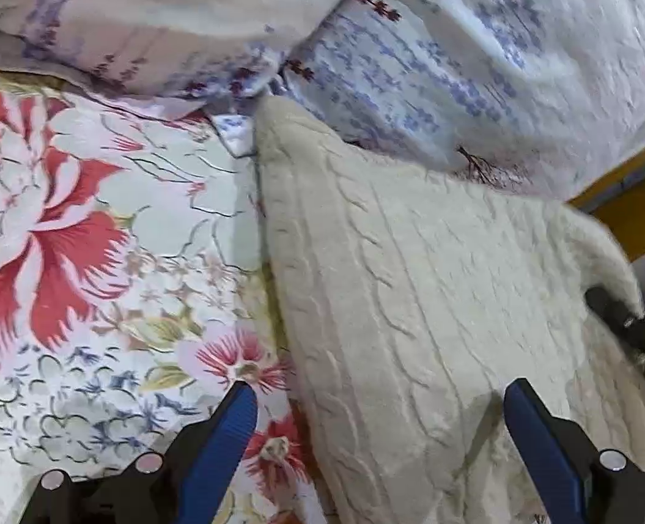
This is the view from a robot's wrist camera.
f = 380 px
How far from the surface at (490, 13) is the surface at (155, 145)?
[A] 223 millimeters
[B] 121 millimeters
[C] 66 millimeters
[D] 36 millimeters
[A] 223 millimeters
How far is the surface at (490, 13) from where the picture was taken?
[A] 405 millimeters
[B] 197 millimeters
[C] 835 millimeters
[B] 197 millimeters
Which is nearer in depth, the surface at (346, 410) or the surface at (142, 103)?
[A] the surface at (142, 103)
[B] the surface at (346, 410)
[B] the surface at (346, 410)
If I'm looking through this camera, how far away is the surface at (396, 432)?
[A] 14 millimeters
[B] 104 millimeters
[C] 27 millimeters
[D] 53 millimeters
[B] 104 millimeters
Along the viewing direction, how far away is the surface at (101, 401)?
[A] 90 millimeters
[B] 22 millimeters
[C] 35 millimeters
[D] 56 millimeters
[A] 90 millimeters
What is the direct line distance between the surface at (101, 401) and the surface at (346, 410)?
[A] 76 millimeters
[B] 50 millimeters
[A] 76 millimeters
